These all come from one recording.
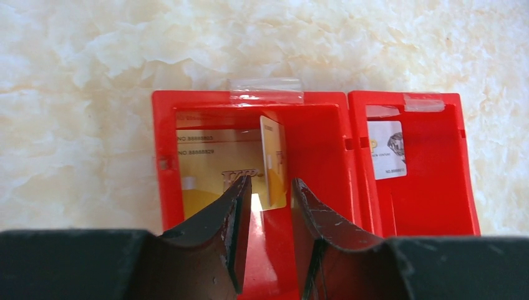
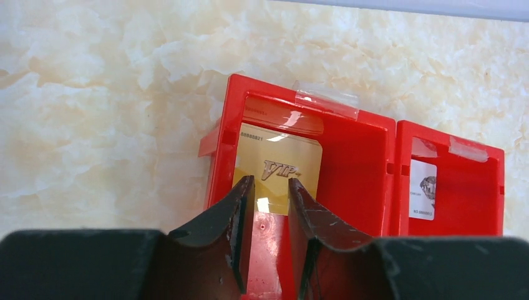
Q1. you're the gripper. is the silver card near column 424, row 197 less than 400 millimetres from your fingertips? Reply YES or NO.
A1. YES.

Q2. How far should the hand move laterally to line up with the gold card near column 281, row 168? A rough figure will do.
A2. I'd say 9 millimetres right.

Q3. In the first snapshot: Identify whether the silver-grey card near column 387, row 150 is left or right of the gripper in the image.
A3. Confirmed: right.

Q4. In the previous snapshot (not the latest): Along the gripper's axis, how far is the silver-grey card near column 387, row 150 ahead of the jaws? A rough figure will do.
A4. Estimated 84 millimetres.

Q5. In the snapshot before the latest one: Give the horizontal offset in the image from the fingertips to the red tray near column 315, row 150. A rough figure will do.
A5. Roughly 34 millimetres right for the red tray near column 315, row 150.

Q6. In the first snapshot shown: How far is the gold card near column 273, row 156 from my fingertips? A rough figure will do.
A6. Estimated at 44 millimetres.

